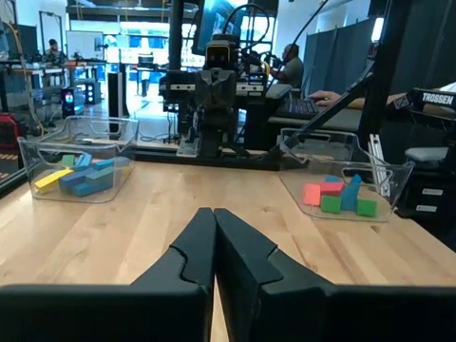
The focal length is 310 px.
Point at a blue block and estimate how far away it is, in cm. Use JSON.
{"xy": [352, 188], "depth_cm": 51.7}
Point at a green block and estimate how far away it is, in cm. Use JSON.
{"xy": [329, 202], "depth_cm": 53.0}
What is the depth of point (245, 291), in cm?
6.8
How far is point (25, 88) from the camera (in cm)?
410.2
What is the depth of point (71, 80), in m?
4.432
